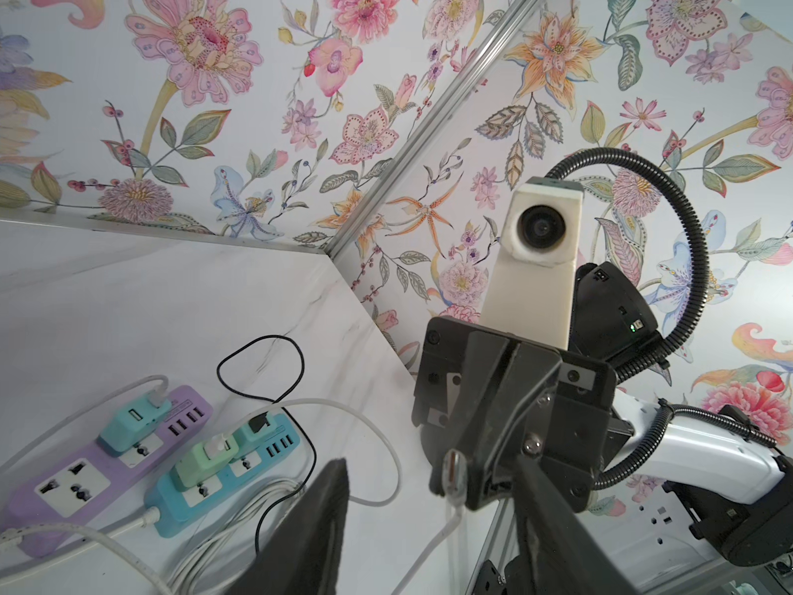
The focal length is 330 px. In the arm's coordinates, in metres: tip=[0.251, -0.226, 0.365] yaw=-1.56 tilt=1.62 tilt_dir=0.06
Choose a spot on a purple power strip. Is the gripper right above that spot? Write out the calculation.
Purple power strip: pixel (108, 476)
Spot straight below the gripper: (433, 478)
Error right in the picture ≈ -0.094 m
Error up in the picture ≈ 0.142 m
Picture right, in the arm's axes = (cos(yaw), sin(yaw)) = (cos(-1.56), sin(-1.56)) = (0.011, -1.000)
Picture up, in the arm's axes = (-sin(yaw), cos(yaw)) = (1.000, 0.011)
Move = error right × picture right + error up × picture up = -0.094 × (0.011, -1.000) + 0.142 × (1.000, 0.011) = (0.141, 0.096) m
Goal = tip + move = (0.251, -0.226) + (0.141, 0.096) = (0.392, -0.130) m
Distance to move = √(0.141² + 0.096²) = 0.171 m
Lined up (within 0.02 m)? 0.171 ≥ 0.02, so no
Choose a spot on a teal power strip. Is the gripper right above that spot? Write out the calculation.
Teal power strip: pixel (181, 506)
Spot straight below the gripper: (433, 478)
Error right in the picture ≈ -0.029 m
Error up in the picture ≈ 0.147 m (measured parallel to the ground, though from here the point appears below the landing spot)
Picture right, in the arm's axes = (cos(yaw), sin(yaw)) = (cos(-1.56), sin(-1.56)) = (0.011, -1.000)
Picture up, in the arm's axes = (-sin(yaw), cos(yaw)) = (1.000, 0.011)
Move = error right × picture right + error up × picture up = -0.029 × (0.011, -1.000) + 0.147 × (1.000, 0.011) = (0.147, 0.031) m
Goal = tip + move = (0.251, -0.226) + (0.147, 0.031) = (0.398, -0.195) m
Distance to move = √(0.147² + 0.031²) = 0.150 m
Lined up (within 0.02 m)? 0.150 ≥ 0.02, so no
